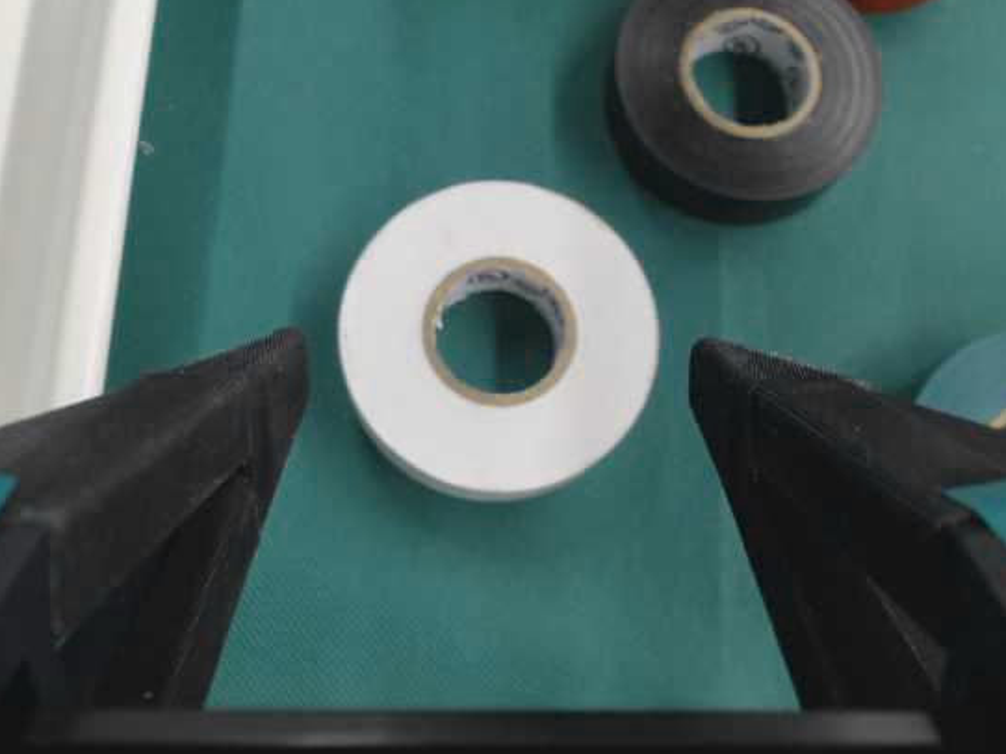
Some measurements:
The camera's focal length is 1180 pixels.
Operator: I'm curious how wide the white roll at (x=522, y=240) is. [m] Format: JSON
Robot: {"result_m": 0.074}
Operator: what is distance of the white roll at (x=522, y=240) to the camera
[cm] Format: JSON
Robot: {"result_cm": 28.3}
